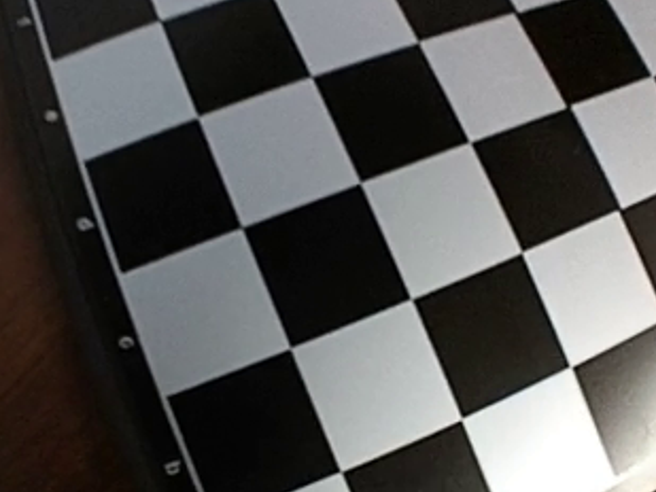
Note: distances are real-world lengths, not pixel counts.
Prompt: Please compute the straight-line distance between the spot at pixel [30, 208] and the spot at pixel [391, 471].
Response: 11.9 cm.

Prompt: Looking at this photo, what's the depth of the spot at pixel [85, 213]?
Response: 17.0 cm.

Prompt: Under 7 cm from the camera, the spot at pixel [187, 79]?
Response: No.

